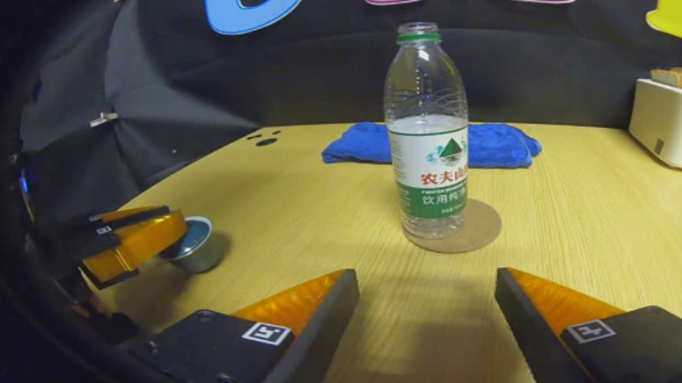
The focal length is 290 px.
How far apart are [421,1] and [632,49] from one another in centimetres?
43.3

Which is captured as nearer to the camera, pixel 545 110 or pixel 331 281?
pixel 331 281

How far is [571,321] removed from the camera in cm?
6.8

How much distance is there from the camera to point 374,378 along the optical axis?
0.465 feet

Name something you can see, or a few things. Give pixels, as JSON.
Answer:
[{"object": "light wooden table", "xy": [653, 238]}]

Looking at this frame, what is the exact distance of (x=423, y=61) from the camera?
0.551ft

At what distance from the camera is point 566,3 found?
0.938 ft

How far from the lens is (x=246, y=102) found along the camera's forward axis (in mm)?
759

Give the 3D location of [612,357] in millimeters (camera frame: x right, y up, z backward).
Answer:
(69, -54, -39)

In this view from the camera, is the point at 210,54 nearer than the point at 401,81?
No

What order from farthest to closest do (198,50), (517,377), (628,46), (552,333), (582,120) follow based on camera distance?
1. (198,50)
2. (582,120)
3. (628,46)
4. (517,377)
5. (552,333)

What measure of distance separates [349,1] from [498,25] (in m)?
0.293

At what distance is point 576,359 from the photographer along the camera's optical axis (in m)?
0.048

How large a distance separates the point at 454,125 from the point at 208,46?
76.3 cm

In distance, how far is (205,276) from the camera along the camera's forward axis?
269 mm

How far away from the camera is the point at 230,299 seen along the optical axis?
9.16 inches

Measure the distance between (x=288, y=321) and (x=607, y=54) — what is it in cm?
65.8

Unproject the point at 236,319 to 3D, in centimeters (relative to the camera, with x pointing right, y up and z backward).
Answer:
(-4.2, -5.2, -9.2)
